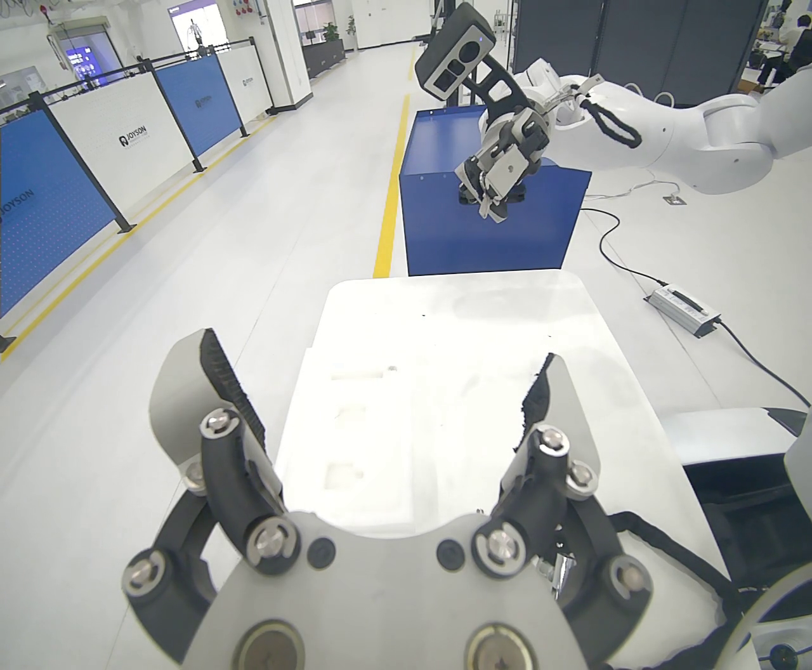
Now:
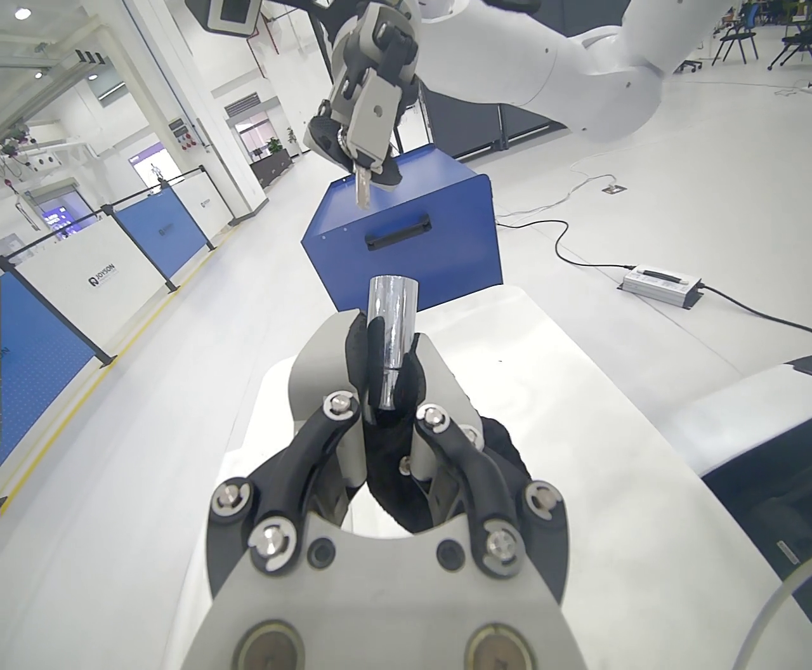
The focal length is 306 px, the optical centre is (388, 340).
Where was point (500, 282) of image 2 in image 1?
[559, 266]
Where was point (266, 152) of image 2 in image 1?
[320, 38]
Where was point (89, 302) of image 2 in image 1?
[116, 162]
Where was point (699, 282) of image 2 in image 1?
[717, 316]
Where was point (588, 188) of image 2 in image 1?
[651, 190]
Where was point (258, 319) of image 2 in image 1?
[289, 227]
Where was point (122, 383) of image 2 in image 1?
[140, 255]
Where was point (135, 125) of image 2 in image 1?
out of view
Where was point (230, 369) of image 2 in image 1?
[256, 270]
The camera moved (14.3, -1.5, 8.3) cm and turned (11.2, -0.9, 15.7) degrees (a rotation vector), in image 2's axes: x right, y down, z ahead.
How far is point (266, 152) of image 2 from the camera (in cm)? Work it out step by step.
In image 1: (320, 38)
Lens distortion: too large to triangulate
Depth ≈ 672.6 cm
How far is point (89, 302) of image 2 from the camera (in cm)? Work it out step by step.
In image 1: (116, 162)
Lens distortion: too large to triangulate
Depth ≈ 282.4 cm
